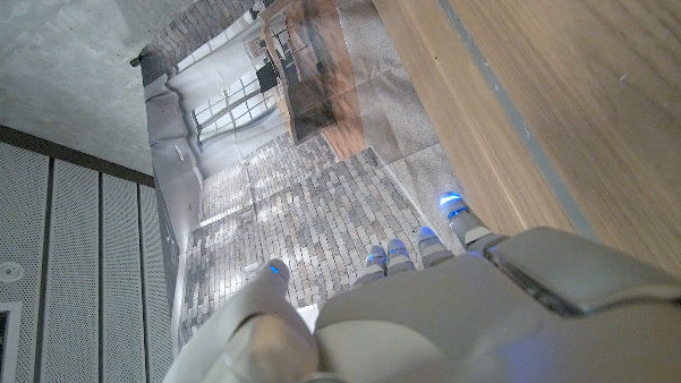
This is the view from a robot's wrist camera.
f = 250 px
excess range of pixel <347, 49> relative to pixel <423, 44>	10 inches
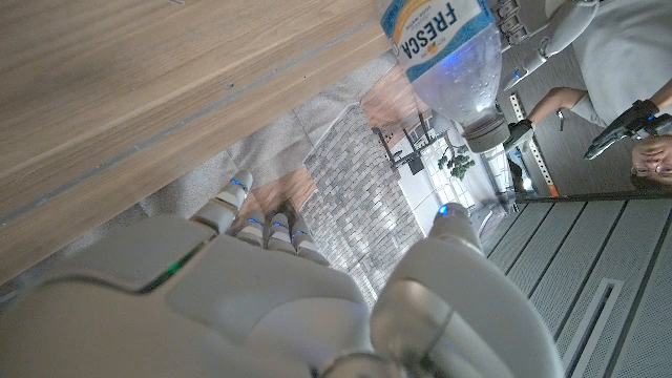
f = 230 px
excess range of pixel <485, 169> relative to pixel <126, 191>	25 inches
